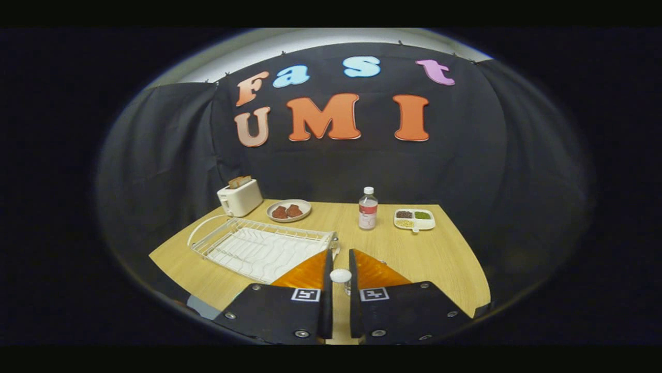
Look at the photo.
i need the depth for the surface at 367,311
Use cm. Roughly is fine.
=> 6 cm.
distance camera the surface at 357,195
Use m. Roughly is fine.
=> 0.77 m.
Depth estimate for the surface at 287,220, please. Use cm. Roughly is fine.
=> 61 cm.
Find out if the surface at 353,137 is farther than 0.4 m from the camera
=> Yes.
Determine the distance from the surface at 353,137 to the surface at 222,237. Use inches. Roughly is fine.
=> 28 in.
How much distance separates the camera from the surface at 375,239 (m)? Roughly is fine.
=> 0.51 m.
